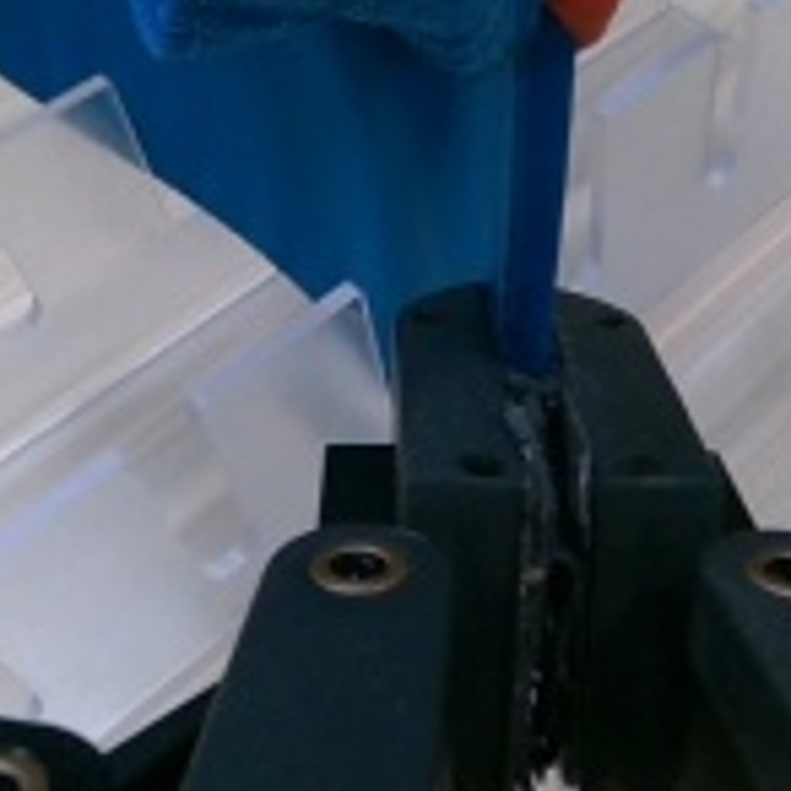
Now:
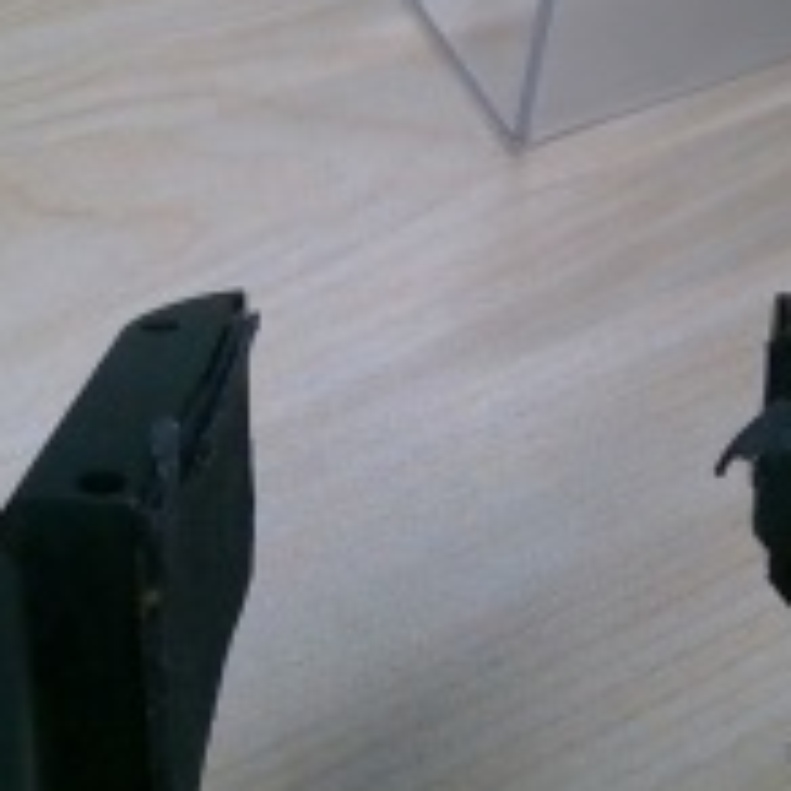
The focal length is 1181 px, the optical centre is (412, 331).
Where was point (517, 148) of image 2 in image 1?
out of view
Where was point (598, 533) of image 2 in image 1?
out of view
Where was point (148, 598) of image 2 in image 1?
on the gripper
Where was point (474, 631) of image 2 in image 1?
out of view
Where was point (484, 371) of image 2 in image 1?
out of view
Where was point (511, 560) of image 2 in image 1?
out of view
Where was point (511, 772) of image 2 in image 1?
out of view
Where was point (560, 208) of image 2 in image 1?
out of view
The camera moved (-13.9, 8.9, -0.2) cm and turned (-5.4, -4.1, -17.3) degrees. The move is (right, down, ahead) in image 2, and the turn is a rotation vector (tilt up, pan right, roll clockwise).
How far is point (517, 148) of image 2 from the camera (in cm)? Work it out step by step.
Match in image 1: out of view, so can't triangulate
Depth ≈ 18.2 cm
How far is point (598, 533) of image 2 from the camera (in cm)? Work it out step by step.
Match in image 1: out of view, so can't triangulate
Depth ≈ 14.7 cm
